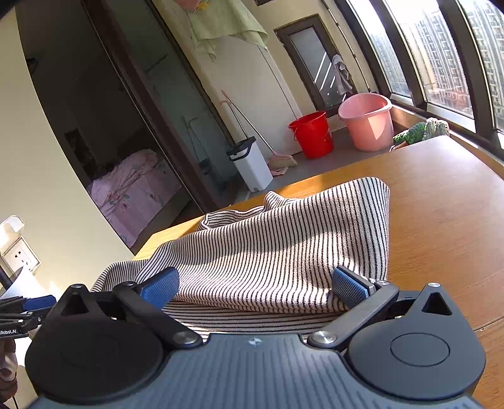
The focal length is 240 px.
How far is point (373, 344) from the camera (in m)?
0.05
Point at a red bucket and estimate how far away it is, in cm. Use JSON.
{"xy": [310, 130], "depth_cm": 171.1}
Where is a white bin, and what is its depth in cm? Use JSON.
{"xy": [245, 155], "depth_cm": 168.5}
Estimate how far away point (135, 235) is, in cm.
158.9
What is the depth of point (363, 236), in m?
0.16
